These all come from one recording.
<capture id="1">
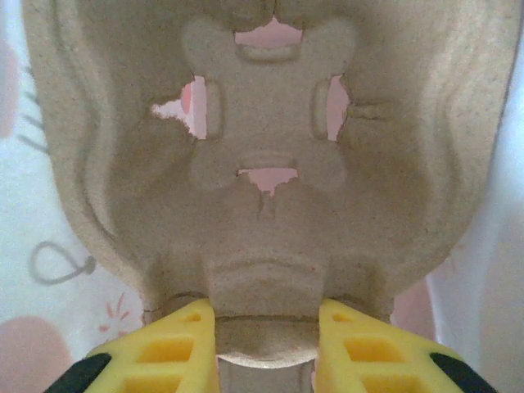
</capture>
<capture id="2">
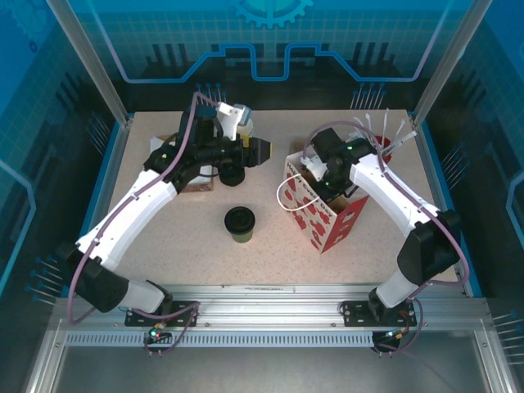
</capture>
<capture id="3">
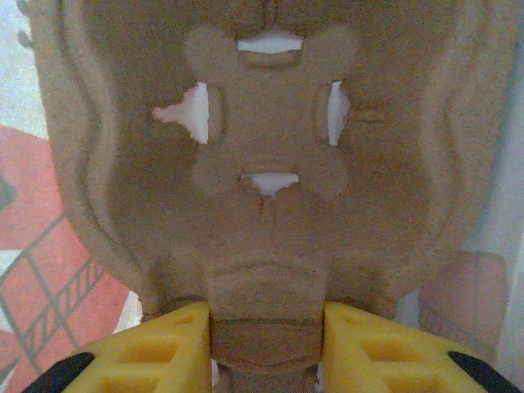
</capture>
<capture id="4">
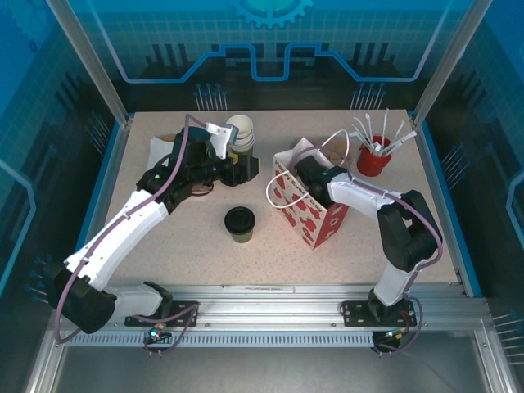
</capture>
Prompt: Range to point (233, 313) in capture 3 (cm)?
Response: Depth: 8.5 centimeters.

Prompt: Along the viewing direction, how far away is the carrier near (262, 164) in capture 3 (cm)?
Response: Around 11.3 centimeters.

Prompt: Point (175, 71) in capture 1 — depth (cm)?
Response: It's about 9.4 centimeters away.

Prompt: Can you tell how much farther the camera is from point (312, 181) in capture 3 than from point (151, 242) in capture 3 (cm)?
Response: Point (312, 181) in capture 3 is farther by 2.2 centimeters.

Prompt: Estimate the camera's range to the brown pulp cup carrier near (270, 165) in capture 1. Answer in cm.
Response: Somewhere near 11.1 centimeters.

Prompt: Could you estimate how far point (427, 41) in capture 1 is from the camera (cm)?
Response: That's 7.2 centimeters.

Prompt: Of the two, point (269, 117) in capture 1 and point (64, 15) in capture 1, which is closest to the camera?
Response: Point (64, 15) in capture 1, by the look of it.

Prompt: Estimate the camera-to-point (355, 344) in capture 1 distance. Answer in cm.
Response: Roughly 7.1 centimeters from the viewpoint.

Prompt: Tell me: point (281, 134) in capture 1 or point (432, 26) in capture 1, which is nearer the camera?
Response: Should be point (432, 26) in capture 1.

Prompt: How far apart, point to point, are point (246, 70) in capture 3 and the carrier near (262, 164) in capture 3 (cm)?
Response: Looks like 3.1 centimeters.

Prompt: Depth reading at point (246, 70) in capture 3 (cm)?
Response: Roughly 10.3 centimeters from the viewpoint.

